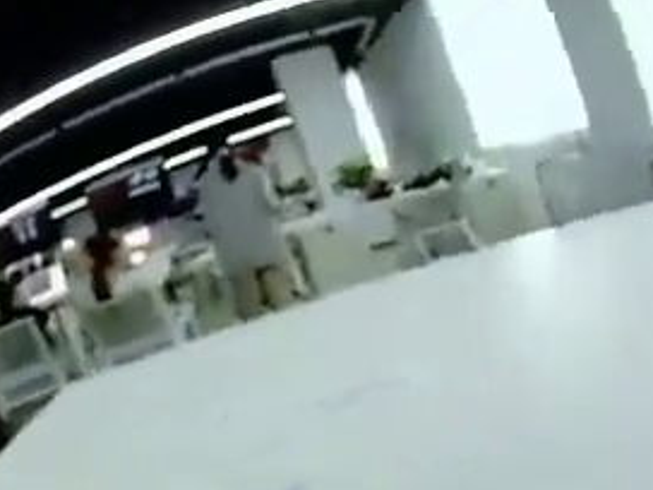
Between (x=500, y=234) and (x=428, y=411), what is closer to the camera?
(x=428, y=411)

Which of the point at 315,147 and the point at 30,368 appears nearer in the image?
the point at 30,368

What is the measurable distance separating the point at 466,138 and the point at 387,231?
2.044 meters

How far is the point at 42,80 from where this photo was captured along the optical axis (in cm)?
361.7

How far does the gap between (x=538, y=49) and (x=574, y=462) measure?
3.667m

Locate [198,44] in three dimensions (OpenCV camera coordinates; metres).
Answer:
(-1.165, -2.121, 4.862)

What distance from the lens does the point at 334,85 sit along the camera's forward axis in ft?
20.140

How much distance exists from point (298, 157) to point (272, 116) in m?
0.595

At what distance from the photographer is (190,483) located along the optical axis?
51.4 cm

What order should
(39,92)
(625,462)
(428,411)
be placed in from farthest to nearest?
(39,92)
(428,411)
(625,462)

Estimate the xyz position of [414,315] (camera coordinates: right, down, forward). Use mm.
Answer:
(157, 120, 896)

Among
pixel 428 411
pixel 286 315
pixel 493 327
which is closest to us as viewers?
pixel 428 411

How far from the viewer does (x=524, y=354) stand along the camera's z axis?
2.022ft

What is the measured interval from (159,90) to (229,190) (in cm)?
314.1

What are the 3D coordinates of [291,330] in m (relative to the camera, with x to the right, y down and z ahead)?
(-0.071, 0.174, 1.025)

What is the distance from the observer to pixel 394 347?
77.1 centimetres

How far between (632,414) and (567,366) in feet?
0.444

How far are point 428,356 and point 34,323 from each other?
270.2cm

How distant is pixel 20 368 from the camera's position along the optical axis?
2617 millimetres

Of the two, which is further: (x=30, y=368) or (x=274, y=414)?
(x=30, y=368)

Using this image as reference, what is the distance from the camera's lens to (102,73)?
12.898 feet

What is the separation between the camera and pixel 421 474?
431 mm

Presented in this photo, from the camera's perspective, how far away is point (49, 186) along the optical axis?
205.27 inches
